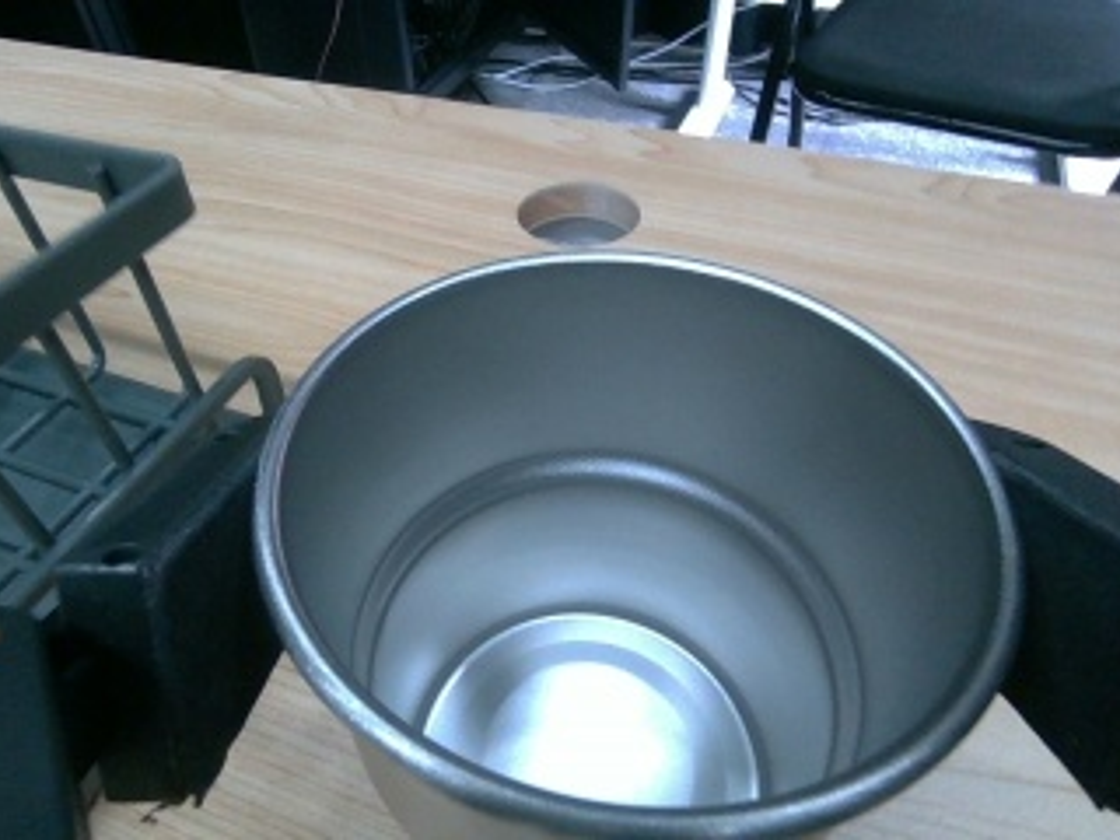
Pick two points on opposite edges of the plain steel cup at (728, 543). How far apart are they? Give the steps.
Physical span ≈ 7.0 cm
Opposite edges: (257, 548), (1013, 540)
Span in pixels = √((1013 - 257)² + (548 - 540)²) = 756 px
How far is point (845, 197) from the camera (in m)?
0.312
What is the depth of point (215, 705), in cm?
7.0
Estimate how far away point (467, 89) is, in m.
1.857
